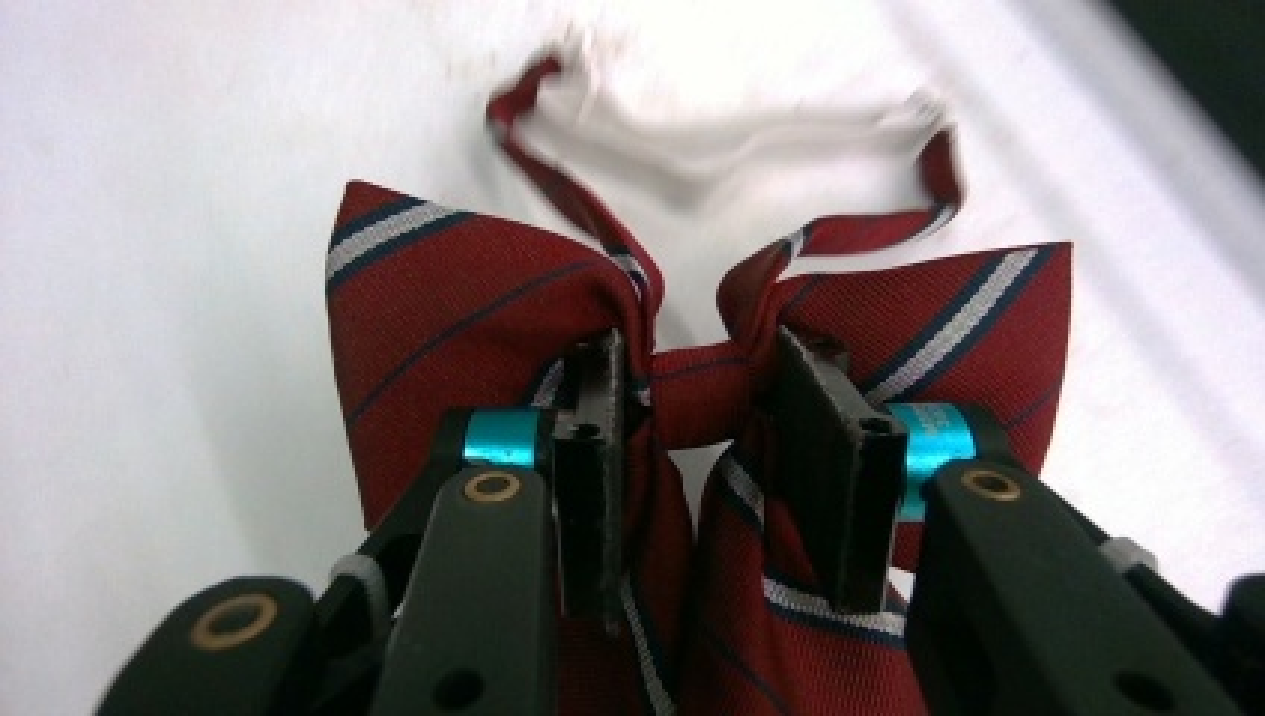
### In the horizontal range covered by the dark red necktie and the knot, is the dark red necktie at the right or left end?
left

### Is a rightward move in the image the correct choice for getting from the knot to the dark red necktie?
no

